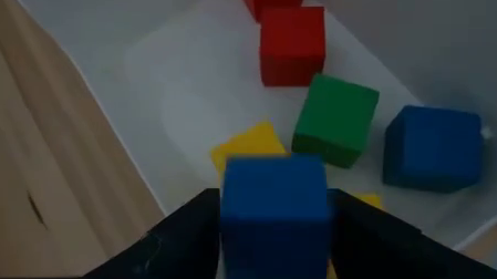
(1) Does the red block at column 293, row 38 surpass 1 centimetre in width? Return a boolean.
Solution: true
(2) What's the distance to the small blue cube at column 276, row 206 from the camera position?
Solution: roughly 9.0 centimetres
